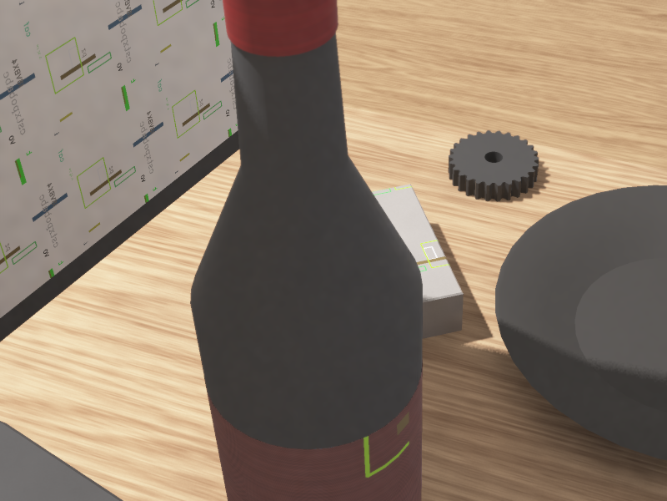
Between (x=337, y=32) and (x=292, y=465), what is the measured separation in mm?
1988

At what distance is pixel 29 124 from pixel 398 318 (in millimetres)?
159

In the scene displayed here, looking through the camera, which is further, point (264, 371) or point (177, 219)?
point (177, 219)

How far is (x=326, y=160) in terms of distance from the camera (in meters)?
0.316

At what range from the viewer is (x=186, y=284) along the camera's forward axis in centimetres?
63.9

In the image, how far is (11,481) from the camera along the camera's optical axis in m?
0.531

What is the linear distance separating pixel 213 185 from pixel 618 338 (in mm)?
267

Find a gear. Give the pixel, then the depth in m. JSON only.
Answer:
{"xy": [493, 165], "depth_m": 0.685}

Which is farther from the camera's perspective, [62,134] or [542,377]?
[542,377]

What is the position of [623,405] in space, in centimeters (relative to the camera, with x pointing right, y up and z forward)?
(14.2, -7.6, 55.0)

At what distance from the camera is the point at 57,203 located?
0.436m

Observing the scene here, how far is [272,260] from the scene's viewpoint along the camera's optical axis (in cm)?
32.8

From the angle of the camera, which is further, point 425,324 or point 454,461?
point 425,324

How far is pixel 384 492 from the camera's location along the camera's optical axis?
15.43 inches

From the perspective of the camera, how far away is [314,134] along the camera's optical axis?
30.8 cm

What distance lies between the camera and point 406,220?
0.626 meters

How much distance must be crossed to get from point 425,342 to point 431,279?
0.113 ft

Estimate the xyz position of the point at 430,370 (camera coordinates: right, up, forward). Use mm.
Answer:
(50, -62, 583)
